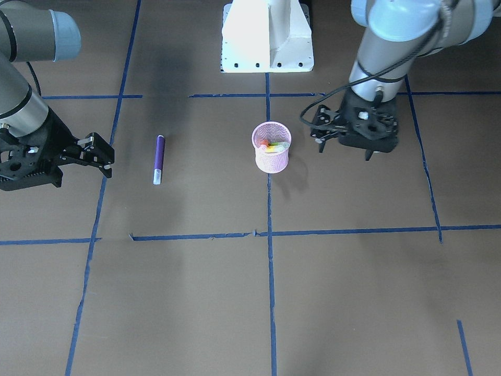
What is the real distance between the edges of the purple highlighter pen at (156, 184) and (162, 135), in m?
0.130
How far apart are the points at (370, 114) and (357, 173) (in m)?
0.364
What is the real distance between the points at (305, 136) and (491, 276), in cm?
55.3
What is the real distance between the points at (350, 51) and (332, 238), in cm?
58.0
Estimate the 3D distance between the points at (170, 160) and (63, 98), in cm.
35.8
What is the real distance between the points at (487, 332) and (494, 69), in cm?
75.3
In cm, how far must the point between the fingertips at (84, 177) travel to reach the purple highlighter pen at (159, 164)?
22.4
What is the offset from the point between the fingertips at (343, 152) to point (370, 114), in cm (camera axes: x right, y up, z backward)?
2.1, 4.4, 14.6
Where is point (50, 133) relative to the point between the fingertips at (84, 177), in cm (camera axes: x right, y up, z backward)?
3.3, 6.0, 14.2
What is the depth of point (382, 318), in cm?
77.0
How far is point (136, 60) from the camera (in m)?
1.022
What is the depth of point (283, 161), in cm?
88.9
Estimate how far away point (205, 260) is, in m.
0.804
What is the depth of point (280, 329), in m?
0.752
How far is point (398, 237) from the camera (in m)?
0.845
